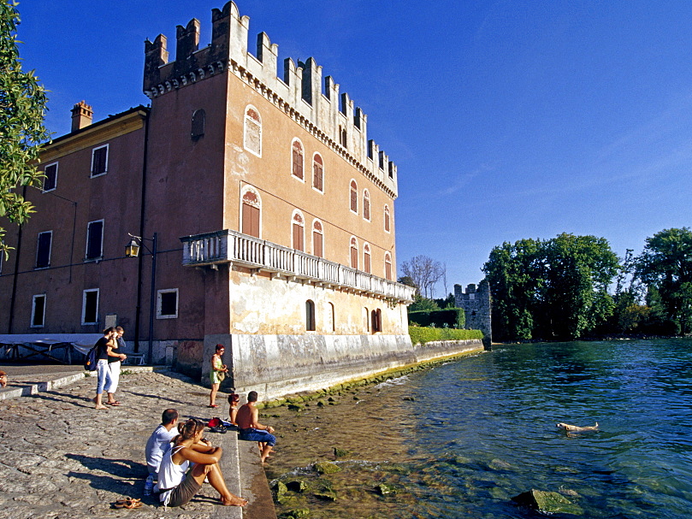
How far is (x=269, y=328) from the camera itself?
55.9 ft

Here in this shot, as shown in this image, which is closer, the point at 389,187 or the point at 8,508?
the point at 8,508

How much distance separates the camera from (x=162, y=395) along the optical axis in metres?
12.8

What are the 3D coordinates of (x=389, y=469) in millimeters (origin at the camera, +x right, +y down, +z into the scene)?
(772, 3781, 8448)

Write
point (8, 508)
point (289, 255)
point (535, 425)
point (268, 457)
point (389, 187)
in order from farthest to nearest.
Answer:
1. point (389, 187)
2. point (289, 255)
3. point (535, 425)
4. point (268, 457)
5. point (8, 508)

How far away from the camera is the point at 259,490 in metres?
6.36

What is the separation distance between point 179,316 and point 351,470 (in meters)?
10.4

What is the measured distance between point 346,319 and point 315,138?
938cm

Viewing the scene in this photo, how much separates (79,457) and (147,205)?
13586 mm

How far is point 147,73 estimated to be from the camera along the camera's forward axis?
19.6m

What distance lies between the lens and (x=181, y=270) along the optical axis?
55.7 feet

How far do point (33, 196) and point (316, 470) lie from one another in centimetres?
2234

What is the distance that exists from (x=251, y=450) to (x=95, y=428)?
2991 mm

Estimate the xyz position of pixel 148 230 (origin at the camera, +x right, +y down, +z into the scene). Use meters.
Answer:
(-7.91, -1.17, 18.38)

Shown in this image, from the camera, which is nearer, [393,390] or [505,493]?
[505,493]

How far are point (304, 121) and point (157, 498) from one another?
64.4ft

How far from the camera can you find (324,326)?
21424 mm

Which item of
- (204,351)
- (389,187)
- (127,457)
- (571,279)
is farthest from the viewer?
(571,279)

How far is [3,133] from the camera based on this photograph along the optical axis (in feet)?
27.1

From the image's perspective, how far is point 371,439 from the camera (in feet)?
34.9

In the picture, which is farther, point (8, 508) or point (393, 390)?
point (393, 390)

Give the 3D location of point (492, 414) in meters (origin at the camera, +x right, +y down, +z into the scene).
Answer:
(4.28, 4.56, 13.99)

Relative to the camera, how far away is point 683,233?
64.0 m
